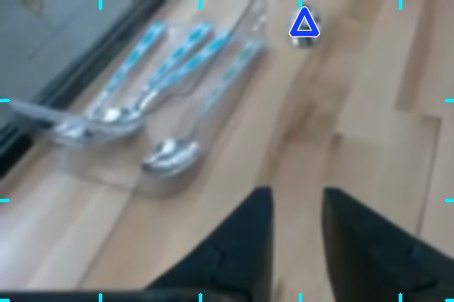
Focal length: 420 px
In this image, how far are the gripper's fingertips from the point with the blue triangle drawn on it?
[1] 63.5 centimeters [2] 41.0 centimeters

[2]

